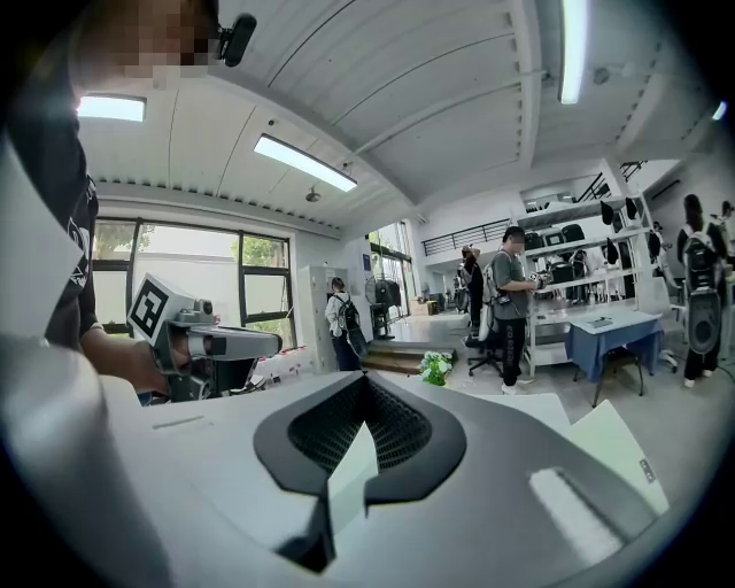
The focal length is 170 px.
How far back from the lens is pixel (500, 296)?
4.7 ft.
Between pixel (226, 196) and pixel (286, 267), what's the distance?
It's about 5.4 ft.
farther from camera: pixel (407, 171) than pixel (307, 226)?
no
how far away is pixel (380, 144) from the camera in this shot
The depth is 5.5 ft.
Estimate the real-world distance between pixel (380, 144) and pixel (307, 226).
Somewhere around 7.0 ft.
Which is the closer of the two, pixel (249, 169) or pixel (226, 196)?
Should be pixel (249, 169).
